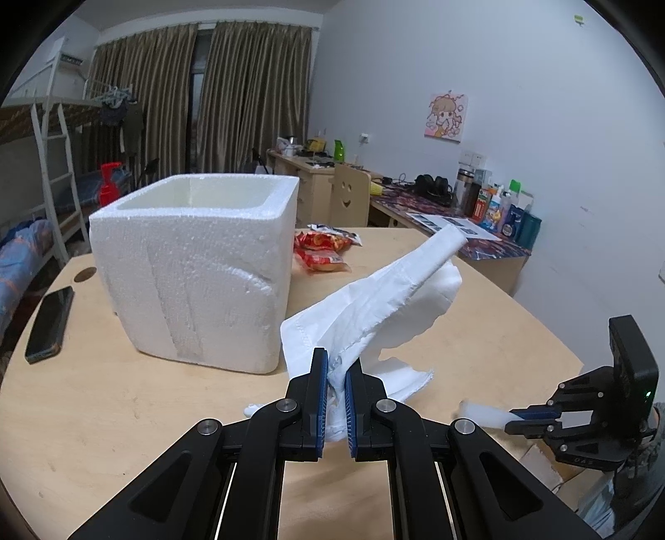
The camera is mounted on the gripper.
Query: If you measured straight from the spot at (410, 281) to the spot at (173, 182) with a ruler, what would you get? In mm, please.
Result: 289
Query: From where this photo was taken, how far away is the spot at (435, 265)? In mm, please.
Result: 103
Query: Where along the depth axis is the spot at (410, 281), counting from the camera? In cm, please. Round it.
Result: 11
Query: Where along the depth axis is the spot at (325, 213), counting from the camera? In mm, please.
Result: 1726
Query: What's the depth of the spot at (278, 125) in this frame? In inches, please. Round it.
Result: 116
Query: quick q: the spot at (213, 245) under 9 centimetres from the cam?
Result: No.
